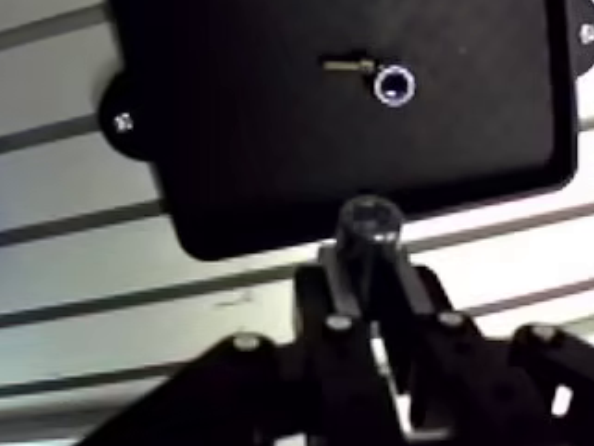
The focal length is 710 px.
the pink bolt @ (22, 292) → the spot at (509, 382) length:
Not visible
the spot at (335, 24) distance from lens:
0.306 m
